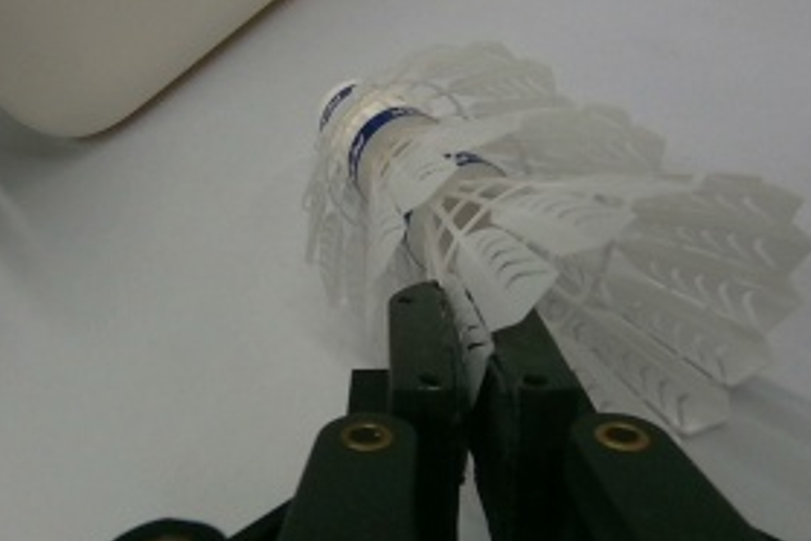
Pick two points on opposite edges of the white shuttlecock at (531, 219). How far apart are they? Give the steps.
True span ≈ 10.5 cm
Endpoints: (322, 137), (782, 318)
Span in pixels = √((782 - 322)² + (318 - 137)²) = 494 px
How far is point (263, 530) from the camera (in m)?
0.065
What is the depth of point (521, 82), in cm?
14.1
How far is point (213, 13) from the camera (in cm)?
24.4
